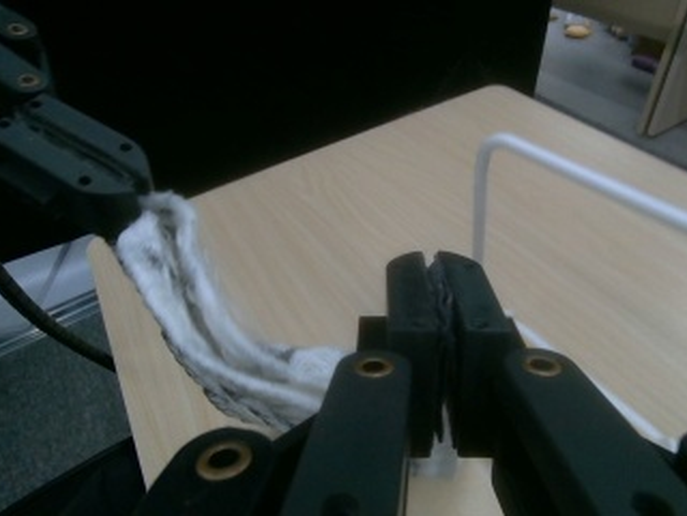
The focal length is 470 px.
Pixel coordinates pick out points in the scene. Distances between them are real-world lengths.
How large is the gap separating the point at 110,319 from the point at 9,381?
0.962 metres

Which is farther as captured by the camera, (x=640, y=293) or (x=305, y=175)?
(x=305, y=175)

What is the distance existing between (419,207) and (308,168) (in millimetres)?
157

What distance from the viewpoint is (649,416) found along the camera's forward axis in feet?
0.998

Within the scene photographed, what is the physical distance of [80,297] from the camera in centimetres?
137.1

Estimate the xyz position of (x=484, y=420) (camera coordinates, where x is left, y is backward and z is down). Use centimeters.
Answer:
(-2.3, -7.5, 2.7)

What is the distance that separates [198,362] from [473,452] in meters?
0.068

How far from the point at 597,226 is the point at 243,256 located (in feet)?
1.159

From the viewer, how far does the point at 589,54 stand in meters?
2.088

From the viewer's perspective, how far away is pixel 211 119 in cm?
118.0

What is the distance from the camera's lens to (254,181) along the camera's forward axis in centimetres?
56.8

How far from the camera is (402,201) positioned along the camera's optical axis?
50.8 centimetres

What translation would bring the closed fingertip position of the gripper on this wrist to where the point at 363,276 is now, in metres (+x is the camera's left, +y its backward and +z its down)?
(-0.001, -0.324, 0.010)

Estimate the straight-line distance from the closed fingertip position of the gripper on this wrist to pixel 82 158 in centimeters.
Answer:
10.1

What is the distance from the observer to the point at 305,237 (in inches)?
19.09

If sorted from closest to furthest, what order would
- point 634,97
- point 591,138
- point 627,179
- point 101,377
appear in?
point 627,179 → point 591,138 → point 101,377 → point 634,97

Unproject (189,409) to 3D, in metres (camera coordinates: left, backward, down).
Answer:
(0.114, -0.361, 0.114)

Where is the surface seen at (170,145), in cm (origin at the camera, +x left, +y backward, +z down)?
(41.3, -116.2, -27.2)

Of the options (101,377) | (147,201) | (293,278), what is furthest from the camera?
(101,377)

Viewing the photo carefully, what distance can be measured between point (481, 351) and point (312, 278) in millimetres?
372

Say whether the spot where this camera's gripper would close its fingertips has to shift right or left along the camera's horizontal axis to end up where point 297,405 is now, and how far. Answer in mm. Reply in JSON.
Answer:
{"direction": "left", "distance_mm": 29}

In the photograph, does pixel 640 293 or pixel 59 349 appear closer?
pixel 640 293

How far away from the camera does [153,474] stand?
330 mm

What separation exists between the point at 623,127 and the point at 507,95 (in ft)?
4.218

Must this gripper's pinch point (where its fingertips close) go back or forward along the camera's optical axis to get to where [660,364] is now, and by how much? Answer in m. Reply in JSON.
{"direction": "forward", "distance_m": 0.219}

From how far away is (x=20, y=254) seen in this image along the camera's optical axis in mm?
1326

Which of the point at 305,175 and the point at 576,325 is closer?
the point at 576,325
